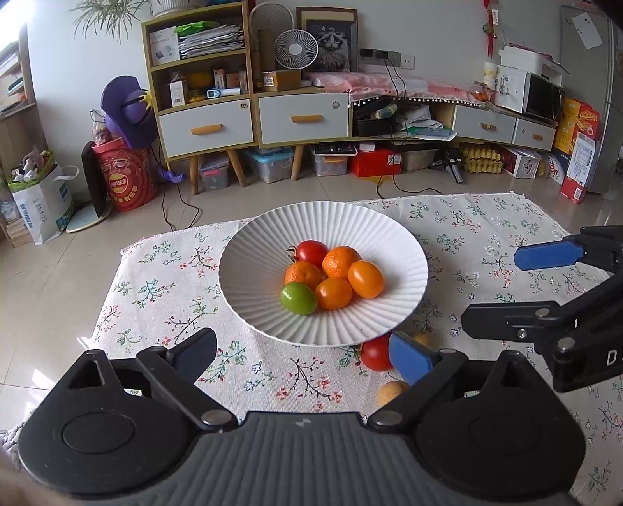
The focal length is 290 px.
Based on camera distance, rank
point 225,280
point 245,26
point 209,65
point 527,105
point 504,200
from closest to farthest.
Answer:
1. point 225,280
2. point 504,200
3. point 245,26
4. point 209,65
5. point 527,105

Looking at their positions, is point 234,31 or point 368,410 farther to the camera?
point 234,31

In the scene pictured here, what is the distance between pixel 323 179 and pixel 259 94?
47.5cm

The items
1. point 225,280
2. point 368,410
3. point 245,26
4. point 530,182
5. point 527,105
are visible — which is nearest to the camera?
point 368,410

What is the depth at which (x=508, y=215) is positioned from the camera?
1.384 feet

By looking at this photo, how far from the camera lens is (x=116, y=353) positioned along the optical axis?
0.831ft

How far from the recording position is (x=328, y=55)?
1080 mm

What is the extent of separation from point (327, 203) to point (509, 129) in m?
1.533

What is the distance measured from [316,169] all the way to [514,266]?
41.55 inches

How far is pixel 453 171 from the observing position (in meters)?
1.232

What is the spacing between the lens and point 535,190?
1.269 metres

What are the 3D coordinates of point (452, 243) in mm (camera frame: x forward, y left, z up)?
(371, -211, 34)

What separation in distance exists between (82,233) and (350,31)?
1558mm

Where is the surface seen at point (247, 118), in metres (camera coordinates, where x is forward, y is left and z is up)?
(1.006, 0.213, 0.572)

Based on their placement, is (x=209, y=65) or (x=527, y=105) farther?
(x=527, y=105)

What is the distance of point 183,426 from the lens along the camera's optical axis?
5.3 centimetres

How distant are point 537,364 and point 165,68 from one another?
1.289 m

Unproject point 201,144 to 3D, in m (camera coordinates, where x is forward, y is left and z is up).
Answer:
(1.032, 0.403, 0.484)

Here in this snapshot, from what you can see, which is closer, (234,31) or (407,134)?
(234,31)

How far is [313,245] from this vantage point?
1.021 ft

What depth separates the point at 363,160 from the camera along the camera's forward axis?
1.210 m

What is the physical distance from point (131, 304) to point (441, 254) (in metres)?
0.397

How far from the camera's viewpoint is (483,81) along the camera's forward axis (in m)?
1.206
